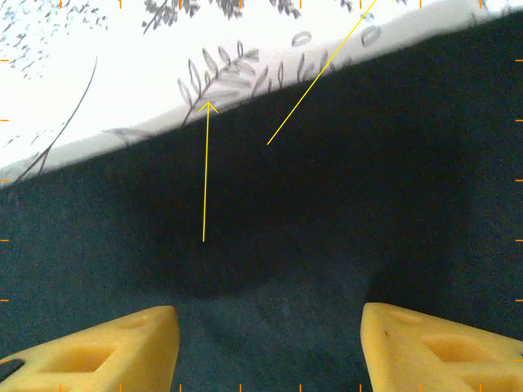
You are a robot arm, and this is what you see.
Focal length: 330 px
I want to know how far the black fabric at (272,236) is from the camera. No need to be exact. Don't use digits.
nine centimetres
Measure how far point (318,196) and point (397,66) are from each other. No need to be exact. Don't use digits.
four centimetres
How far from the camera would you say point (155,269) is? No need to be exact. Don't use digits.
ten centimetres
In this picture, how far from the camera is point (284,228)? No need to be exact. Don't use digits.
nine centimetres
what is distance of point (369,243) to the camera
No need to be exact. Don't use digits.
nine centimetres
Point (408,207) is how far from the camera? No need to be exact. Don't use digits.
nine centimetres
